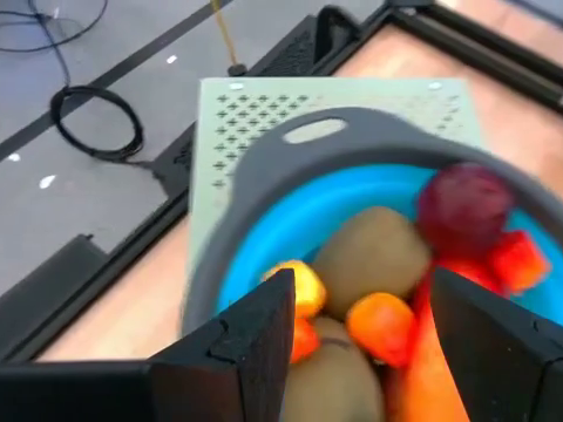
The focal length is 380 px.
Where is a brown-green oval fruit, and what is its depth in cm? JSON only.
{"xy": [373, 257], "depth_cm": 19.1}
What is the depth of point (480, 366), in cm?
7.8
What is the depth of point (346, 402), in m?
0.155
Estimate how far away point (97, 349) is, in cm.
35.4
